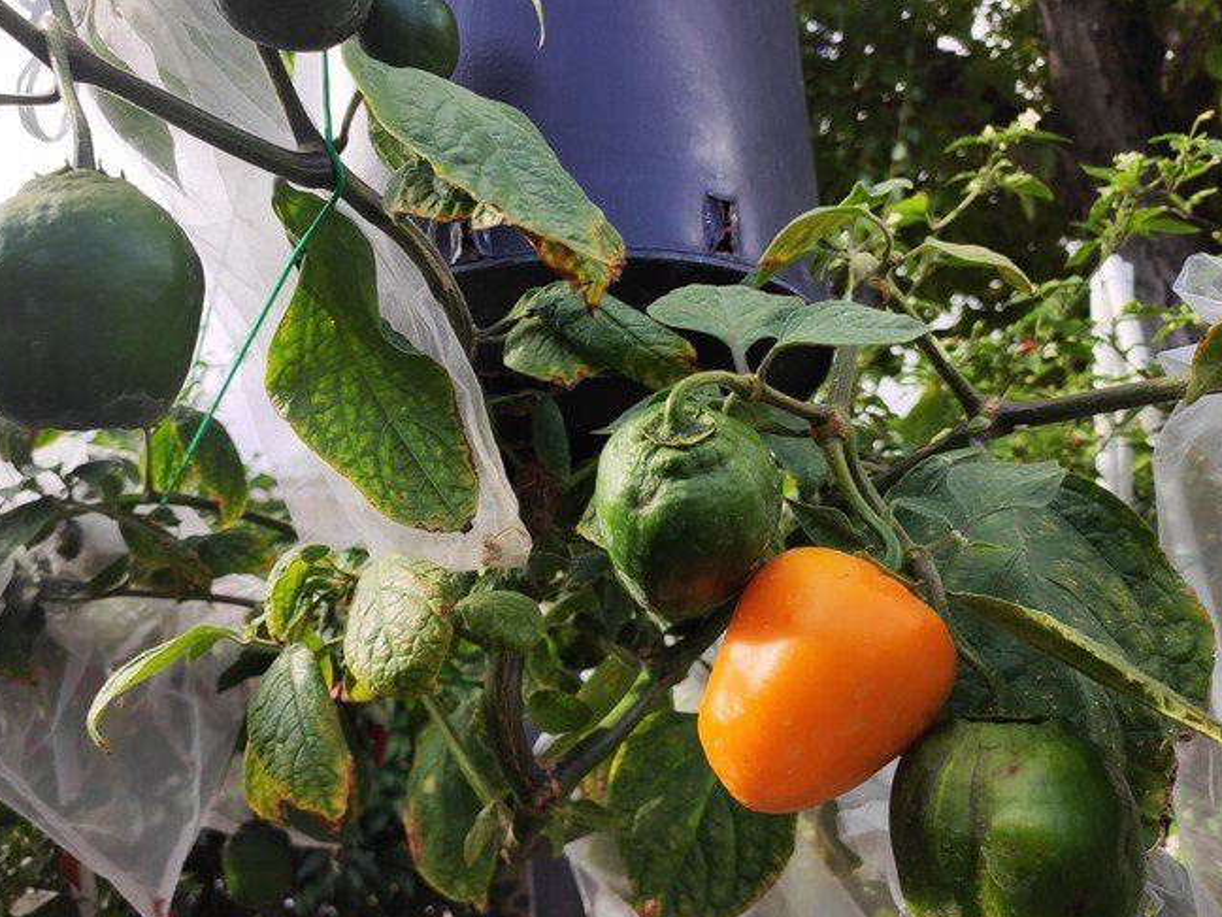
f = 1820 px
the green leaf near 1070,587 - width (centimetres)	5.6
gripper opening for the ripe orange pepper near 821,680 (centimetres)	5.0
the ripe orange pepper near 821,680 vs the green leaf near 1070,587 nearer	ripe orange pepper
